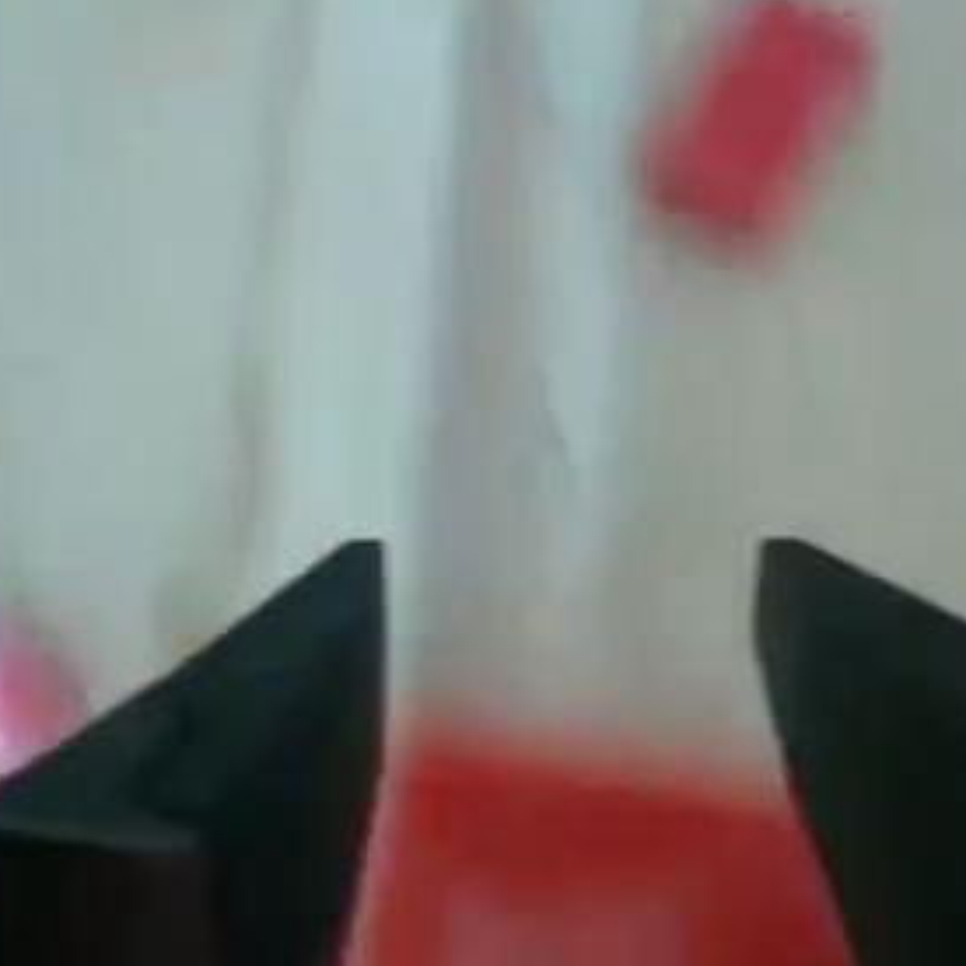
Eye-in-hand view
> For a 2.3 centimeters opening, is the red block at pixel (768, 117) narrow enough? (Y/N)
N
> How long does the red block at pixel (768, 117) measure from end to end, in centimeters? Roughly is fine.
It measures roughly 7 centimeters.
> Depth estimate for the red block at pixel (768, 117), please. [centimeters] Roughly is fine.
Depth: 27 centimeters.
